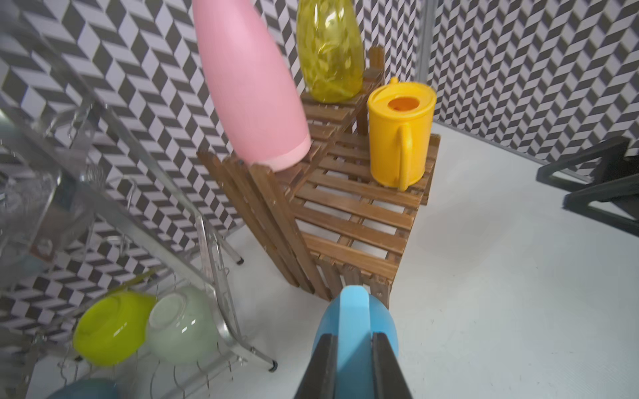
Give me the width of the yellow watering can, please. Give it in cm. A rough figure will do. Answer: The yellow watering can: about 8 centimeters.
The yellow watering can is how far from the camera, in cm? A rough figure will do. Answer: That's 31 centimeters.
